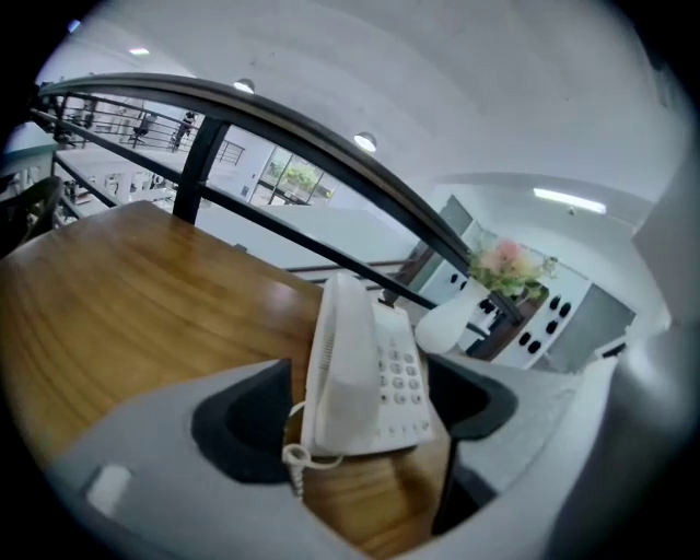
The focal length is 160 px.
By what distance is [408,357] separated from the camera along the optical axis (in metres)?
0.222

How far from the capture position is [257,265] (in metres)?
0.302

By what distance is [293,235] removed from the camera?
405 mm

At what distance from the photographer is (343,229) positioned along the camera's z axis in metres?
1.981

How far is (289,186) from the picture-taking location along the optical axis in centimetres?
566.0

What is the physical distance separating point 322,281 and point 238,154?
6346 mm

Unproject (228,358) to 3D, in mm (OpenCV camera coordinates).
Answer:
(-135, 84, 139)

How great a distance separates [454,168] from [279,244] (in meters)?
2.752

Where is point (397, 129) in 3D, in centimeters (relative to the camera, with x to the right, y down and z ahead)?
(101.5, -362.9, 311.6)

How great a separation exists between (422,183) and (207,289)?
13.292ft

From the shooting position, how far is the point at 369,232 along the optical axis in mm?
2219

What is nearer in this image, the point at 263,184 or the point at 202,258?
the point at 202,258

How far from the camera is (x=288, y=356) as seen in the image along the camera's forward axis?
18.9cm

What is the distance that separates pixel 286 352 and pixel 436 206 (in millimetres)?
3710

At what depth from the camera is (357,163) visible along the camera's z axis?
1.037ft

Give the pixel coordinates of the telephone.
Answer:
(366, 376)

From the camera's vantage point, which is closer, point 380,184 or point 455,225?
point 380,184

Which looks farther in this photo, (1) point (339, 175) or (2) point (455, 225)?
(2) point (455, 225)
